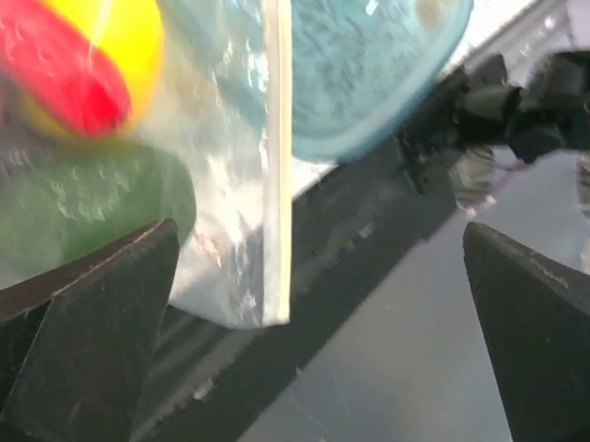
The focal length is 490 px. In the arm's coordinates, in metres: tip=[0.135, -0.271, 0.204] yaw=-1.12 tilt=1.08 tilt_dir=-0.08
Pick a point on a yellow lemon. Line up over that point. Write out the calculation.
Yellow lemon: at (103, 14)
Spot straight below the gripper: (105, 201)
Gap right in the image ~ -0.033 m
Gap up in the image ~ 0.081 m
Image right, in the arm's axes = (cos(yaw), sin(yaw)) = (cos(-1.12), sin(-1.12)) = (0.436, -0.900)
Image up, in the arm's axes = (-sin(yaw), cos(yaw)) = (0.900, 0.436)
Move = gap right * image right + gap up * image up = -0.033 * (0.436, -0.900) + 0.081 * (0.900, 0.436) = (0.059, 0.065) m
New position = tip + move = (0.135, -0.271) + (0.059, 0.065) = (0.194, -0.206) m
Length of the move = sqrt(0.059**2 + 0.065**2) = 0.088 m
Lined up before the move (within 0.02 m)? 0.088 >= 0.02, so no
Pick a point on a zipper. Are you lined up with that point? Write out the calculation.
Zipper: at (273, 94)
Spot straight below the gripper: (105, 201)
Gap right in the image ~ 0.032 m
Gap up in the image ~ 0.053 m
Image right, in the arm's axes = (cos(yaw), sin(yaw)) = (cos(-1.12), sin(-1.12)) = (0.436, -0.900)
Image up, in the arm's axes = (-sin(yaw), cos(yaw)) = (0.900, 0.436)
Move = gap right * image right + gap up * image up = 0.032 * (0.436, -0.900) + 0.053 * (0.900, 0.436) = (0.062, -0.006) m
New position = tip + move = (0.135, -0.271) + (0.062, -0.006) = (0.197, -0.277) m
Length of the move = sqrt(0.062**2 + (-0.006)**2) = 0.062 m
Lined up (within 0.02 m)? 0.062 >= 0.02, so no
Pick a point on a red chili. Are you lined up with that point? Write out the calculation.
Red chili: at (34, 45)
Spot straight below the gripper: (105, 201)
Gap right in the image ~ -0.061 m
Gap up in the image ~ 0.060 m
Image right, in the arm's axes = (cos(yaw), sin(yaw)) = (cos(-1.12), sin(-1.12)) = (0.436, -0.900)
Image up, in the arm's axes = (-sin(yaw), cos(yaw)) = (0.900, 0.436)
Move = gap right * image right + gap up * image up = -0.061 * (0.436, -0.900) + 0.060 * (0.900, 0.436) = (0.027, 0.081) m
New position = tip + move = (0.135, -0.271) + (0.027, 0.081) = (0.162, -0.190) m
Length of the move = sqrt(0.027**2 + 0.081**2) = 0.085 m
Lined up (within 0.02 m)? 0.085 >= 0.02, so no
